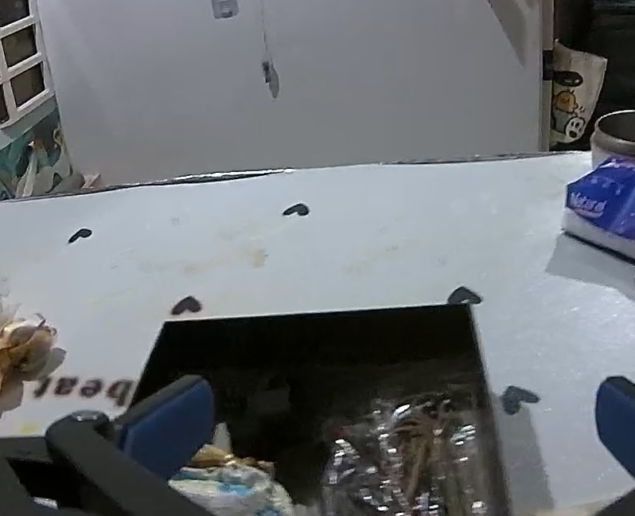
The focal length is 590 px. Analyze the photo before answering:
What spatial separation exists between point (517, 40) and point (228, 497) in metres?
1.156

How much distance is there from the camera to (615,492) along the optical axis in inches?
11.47

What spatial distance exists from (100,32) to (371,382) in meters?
1.209

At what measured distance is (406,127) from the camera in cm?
129.6

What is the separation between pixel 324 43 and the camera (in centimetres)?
122.3

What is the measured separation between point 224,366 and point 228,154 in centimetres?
104.9

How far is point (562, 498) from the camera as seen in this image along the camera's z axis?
11.77 inches

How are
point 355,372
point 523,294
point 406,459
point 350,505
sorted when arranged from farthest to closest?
1. point 523,294
2. point 355,372
3. point 406,459
4. point 350,505

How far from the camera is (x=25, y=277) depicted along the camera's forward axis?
0.606m

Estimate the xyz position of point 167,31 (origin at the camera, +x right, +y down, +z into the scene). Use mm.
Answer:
(-355, -506, 1252)

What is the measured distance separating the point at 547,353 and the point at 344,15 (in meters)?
0.986

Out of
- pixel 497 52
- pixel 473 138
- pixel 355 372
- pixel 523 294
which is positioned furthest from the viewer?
pixel 473 138

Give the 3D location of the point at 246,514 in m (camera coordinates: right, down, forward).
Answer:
(-0.040, 0.130, 0.282)

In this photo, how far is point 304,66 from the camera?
4.125 feet

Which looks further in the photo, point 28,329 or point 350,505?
point 28,329

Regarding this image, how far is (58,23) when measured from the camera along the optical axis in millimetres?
1259

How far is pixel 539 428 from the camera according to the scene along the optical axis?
34.6 cm

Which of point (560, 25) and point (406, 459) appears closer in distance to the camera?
point (406, 459)

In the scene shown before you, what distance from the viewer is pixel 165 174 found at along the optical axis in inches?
56.70

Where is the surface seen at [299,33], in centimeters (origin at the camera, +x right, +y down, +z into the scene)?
(-4.9, -48.3, 121.9)

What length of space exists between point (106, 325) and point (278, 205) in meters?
0.237

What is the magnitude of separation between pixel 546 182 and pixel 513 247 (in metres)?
0.134
